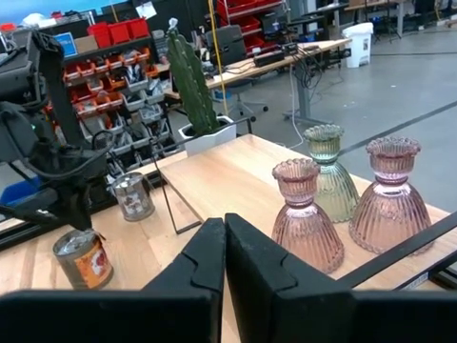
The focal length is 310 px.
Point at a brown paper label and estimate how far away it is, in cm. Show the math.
Pixel: (93, 266)
Opposite edges: (80, 271), (106, 257)
Size in pixels = sqrt((106 - 80)^2 + (271 - 257)^2) = 30 px
Actual size: about 4.9 cm
Distance = focal length * actual size / size in pixels = 310 * 4.9 / 30 = 50.6 cm
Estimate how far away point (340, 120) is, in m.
2.988
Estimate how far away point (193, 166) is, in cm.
55.1
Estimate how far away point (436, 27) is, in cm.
526.3
